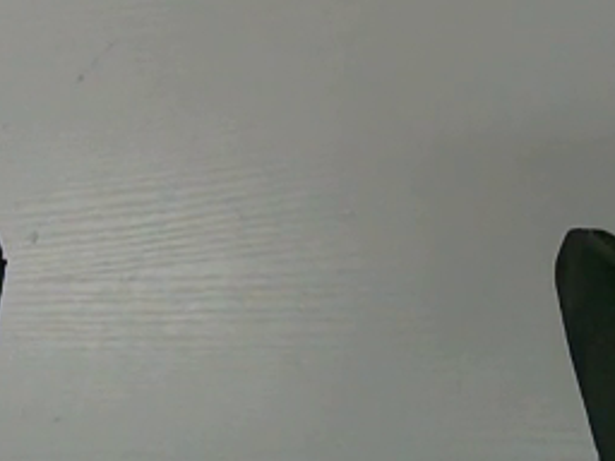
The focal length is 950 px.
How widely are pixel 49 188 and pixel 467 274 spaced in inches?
6.25

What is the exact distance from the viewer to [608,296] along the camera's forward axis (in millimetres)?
129

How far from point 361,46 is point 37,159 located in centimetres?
13.2

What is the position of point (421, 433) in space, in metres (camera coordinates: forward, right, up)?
(0.309, 0.036, -0.063)

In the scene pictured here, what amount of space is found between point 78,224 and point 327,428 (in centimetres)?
11.9

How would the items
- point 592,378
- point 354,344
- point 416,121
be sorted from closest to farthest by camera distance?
point 592,378 < point 354,344 < point 416,121

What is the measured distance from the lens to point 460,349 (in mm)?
315

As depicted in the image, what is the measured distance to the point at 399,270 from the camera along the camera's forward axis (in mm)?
326

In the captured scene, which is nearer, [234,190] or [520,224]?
[520,224]

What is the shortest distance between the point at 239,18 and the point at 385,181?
0.091 m

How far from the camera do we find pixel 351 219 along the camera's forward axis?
33.4 cm

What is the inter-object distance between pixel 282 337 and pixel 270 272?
2.3 cm

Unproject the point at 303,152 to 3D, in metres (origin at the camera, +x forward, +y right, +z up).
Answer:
(0.345, -0.001, 0.029)

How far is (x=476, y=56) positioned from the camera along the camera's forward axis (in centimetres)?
34.6

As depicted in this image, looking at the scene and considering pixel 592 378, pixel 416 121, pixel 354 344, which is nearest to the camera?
pixel 592 378

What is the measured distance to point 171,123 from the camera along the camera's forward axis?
14.11 inches

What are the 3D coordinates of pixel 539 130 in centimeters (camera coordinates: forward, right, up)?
(33.3, 8.1, 3.5)

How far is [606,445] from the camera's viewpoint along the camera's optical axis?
0.133 metres

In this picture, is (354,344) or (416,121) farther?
(416,121)

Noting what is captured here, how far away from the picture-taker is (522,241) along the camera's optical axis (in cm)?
32.2

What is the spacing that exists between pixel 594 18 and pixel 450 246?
3.99 inches

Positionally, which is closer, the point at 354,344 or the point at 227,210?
the point at 354,344

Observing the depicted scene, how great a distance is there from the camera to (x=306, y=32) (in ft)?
1.184
